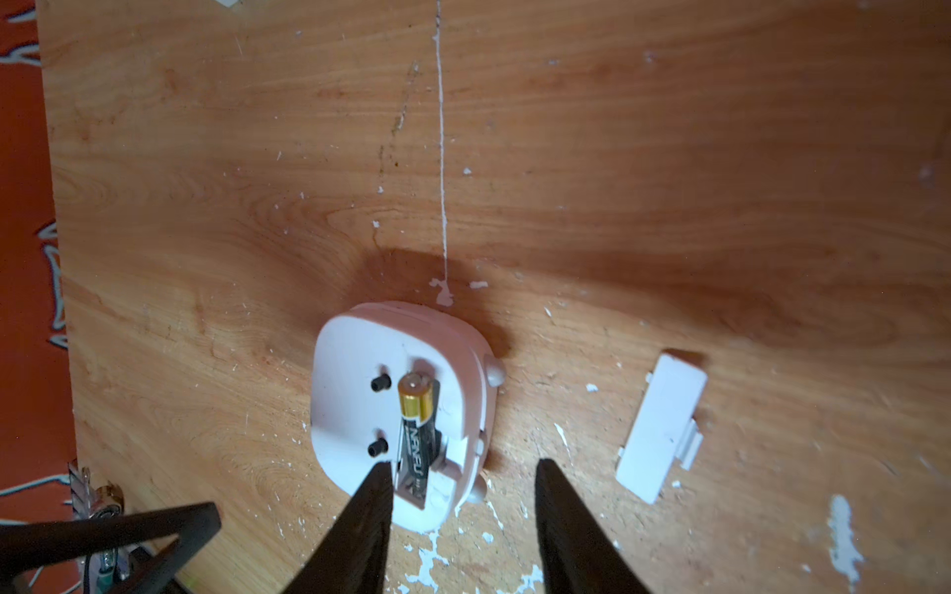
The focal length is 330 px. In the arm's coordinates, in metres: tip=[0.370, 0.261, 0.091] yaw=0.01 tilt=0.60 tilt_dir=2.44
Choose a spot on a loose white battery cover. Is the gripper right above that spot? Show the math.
Loose white battery cover: at (662, 426)
Spot straight below the gripper: (539, 390)
Gap right in the image ≈ 0.052 m
Gap up in the image ≈ -0.005 m
Image right, in the arm's axes = (cos(yaw), sin(yaw)) = (cos(0.01), sin(0.01)) = (1.000, 0.010)
Image up, in the arm's axes = (-sin(yaw), cos(yaw)) = (-0.010, 1.000)
Move = gap right × image right + gap up × image up = 0.052 × (1.000, 0.010) + (-0.005) × (-0.010, 1.000) = (0.052, -0.004) m
Goal = tip + move = (0.370, 0.261) + (0.052, -0.004) = (0.422, 0.257) m
Length of the move = √(0.052² + (-0.004)²) = 0.052 m
Lined up (within 0.02 m)? 0.052 ≥ 0.02, so no
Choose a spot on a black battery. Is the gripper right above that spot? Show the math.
Black battery: at (417, 431)
Spot straight below the gripper: (539, 390)
Gap right in the image ≈ -0.039 m
Gap up in the image ≈ -0.009 m
Image right, in the arm's axes = (cos(yaw), sin(yaw)) = (cos(0.01), sin(0.01)) = (1.000, 0.010)
Image up, in the arm's axes = (-sin(yaw), cos(yaw)) = (-0.010, 1.000)
Move = gap right × image right + gap up × image up = -0.039 × (1.000, 0.010) + (-0.009) × (-0.010, 1.000) = (-0.039, -0.009) m
Goal = tip + move = (0.370, 0.261) + (-0.039, -0.009) = (0.331, 0.252) m
Length of the move = √((-0.039)² + (-0.009)²) = 0.040 m
Lined up (within 0.02 m)? 0.040 ≥ 0.02, so no
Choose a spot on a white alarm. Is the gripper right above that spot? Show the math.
White alarm: at (355, 412)
Spot straight below the gripper: (539, 390)
Gap right in the image ≈ -0.081 m
Gap up in the image ≈ -0.011 m
Image right, in the arm's axes = (cos(yaw), sin(yaw)) = (cos(0.01), sin(0.01)) = (1.000, 0.010)
Image up, in the arm's axes = (-sin(yaw), cos(yaw)) = (-0.010, 1.000)
Move = gap right × image right + gap up × image up = -0.081 × (1.000, 0.010) + (-0.011) × (-0.010, 1.000) = (-0.081, -0.012) m
Goal = tip + move = (0.370, 0.261) + (-0.081, -0.012) = (0.289, 0.249) m
Length of the move = √((-0.081)² + (-0.012)²) = 0.082 m
Lined up (within 0.02 m)? 0.082 ≥ 0.02, so no
